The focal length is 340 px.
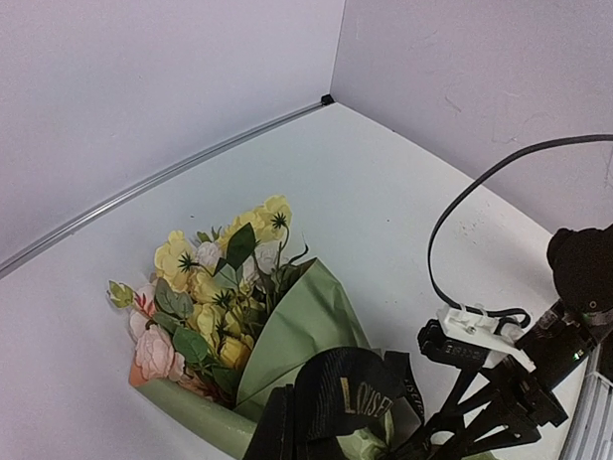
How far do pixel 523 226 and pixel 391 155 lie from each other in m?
0.294

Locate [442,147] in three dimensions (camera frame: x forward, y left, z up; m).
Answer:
(0.678, -0.295, 0.177)

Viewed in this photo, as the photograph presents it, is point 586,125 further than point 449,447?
Yes

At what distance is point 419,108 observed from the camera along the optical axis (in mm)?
665

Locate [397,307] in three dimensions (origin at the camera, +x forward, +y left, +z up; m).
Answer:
(0.413, -0.116, -0.098)

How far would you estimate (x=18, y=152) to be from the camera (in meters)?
0.320

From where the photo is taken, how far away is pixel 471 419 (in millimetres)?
315

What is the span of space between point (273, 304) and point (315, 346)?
0.062m

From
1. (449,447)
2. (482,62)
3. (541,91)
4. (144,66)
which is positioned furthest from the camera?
(482,62)

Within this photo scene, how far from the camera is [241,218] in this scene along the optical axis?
1.255 feet

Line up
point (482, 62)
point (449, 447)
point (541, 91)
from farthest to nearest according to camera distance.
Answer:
1. point (482, 62)
2. point (541, 91)
3. point (449, 447)

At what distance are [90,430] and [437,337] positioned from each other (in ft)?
1.129

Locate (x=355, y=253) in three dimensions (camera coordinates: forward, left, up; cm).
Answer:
(46.3, -6.7, -3.3)

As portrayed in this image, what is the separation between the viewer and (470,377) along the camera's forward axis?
0.896ft

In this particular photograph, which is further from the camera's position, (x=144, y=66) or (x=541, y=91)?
(x=541, y=91)

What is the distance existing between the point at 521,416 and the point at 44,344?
493 millimetres

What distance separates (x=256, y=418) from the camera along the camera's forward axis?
0.268 m

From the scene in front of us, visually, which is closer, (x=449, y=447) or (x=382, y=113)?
(x=449, y=447)

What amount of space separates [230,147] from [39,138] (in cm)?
34.2

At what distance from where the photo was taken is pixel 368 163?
2.016ft

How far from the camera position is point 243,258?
33.7 cm

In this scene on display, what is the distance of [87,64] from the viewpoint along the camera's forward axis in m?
0.335

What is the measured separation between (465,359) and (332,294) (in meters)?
0.156
